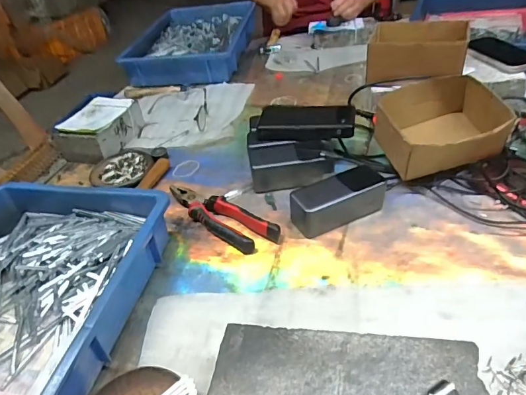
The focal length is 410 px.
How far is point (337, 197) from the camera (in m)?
0.548
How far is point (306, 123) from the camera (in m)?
0.657
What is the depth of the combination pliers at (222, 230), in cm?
60.2
